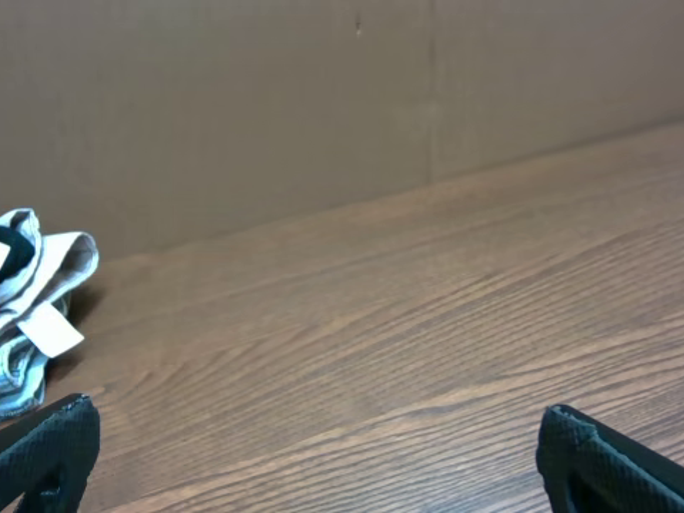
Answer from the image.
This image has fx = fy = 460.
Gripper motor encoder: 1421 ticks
Which has the lower depth value, the spot at <151, 381> or the spot at <438, 245>? Answer: spot at <151, 381>
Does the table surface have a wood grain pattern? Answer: Yes, it does
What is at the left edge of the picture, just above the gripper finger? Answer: Bundled fabric with a tag
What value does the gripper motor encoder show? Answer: The gripper motor encoder reads 1421 ticks.
How far away does the brown cardboard wall at <291, 99> sit from the point where this was shot in centimetres? Answer: 56.4
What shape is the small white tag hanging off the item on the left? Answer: Roughly rectangular
How far away does the spot at <433, 225> sit from the point where this was shot in centimetres? Answer: 56.6
